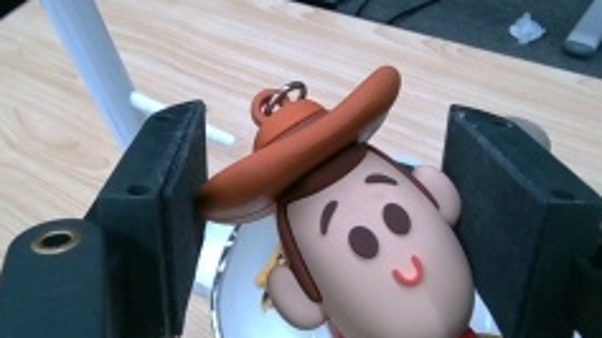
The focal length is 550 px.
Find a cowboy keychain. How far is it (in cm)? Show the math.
Pixel: (369, 275)
Edges: (284, 317), (454, 231)
Size in pixels = √((454 - 284)² + (317 - 231)²) = 191 px
Actual size ≈ 3.2 cm
Distance from the camera = focal length × actual size / size in pixels = 550 × 3.2 / 191 = 9.2 cm
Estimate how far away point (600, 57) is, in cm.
128.4
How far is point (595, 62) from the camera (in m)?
1.27
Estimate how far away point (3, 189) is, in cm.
43.2
